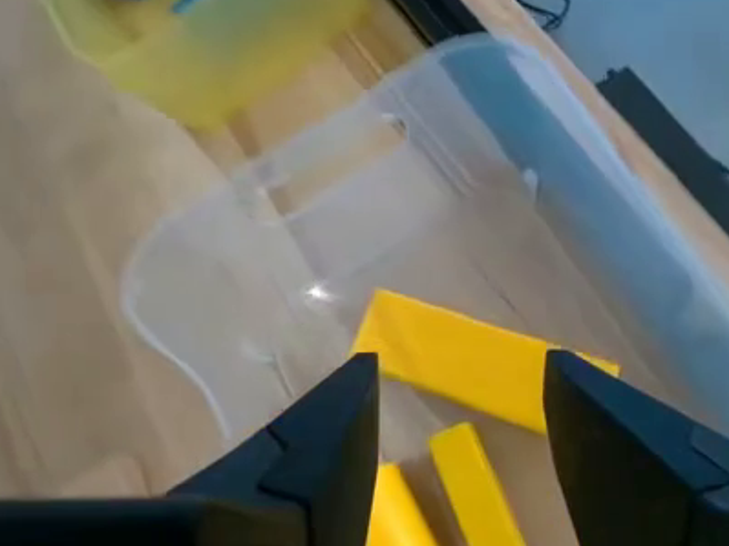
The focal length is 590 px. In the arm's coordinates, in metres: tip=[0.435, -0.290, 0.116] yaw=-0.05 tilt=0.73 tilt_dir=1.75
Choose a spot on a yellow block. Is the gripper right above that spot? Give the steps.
Yellow block: pixel (475, 362)
Spot straight below the gripper: (499, 429)
Offset right in the image ~ -0.006 m
Offset up in the image ~ 0.021 m
Image right, in the arm's axes = (cos(yaw), sin(yaw)) = (cos(-0.05), sin(-0.05)) = (0.999, -0.050)
Image up, in the arm's axes = (-sin(yaw), cos(yaw)) = (0.050, 0.999)
Move = offset right * image right + offset up * image up = -0.006 * (0.999, -0.050) + 0.021 * (0.050, 0.999) = (-0.005, 0.021) m
Target = tip + move = (0.435, -0.290) + (-0.005, 0.021) = (0.430, -0.269) m
Length of the move = sqrt((-0.005)**2 + 0.021**2) = 0.022 m
Lined up (within 0.02 m)? 0.022 >= 0.02, so no
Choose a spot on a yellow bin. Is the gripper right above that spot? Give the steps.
Yellow bin: pixel (200, 59)
Spot straight below the gripper: (499, 429)
Offset right in the image ~ -0.112 m
Offset up in the image ~ 0.144 m
Image right, in the arm's axes = (cos(yaw), sin(yaw)) = (cos(-0.05), sin(-0.05)) = (0.999, -0.050)
Image up, in the arm's axes = (-sin(yaw), cos(yaw)) = (0.050, 0.999)
Move = offset right * image right + offset up * image up = -0.112 * (0.999, -0.050) + 0.144 * (0.050, 0.999) = (-0.105, 0.149) m
Target = tip + move = (0.435, -0.290) + (-0.105, 0.149) = (0.330, -0.141) m
Length of the move = sqrt((-0.105)**2 + 0.149**2) = 0.182 m
Lined up (within 0.02 m)? 0.182 >= 0.02, so no
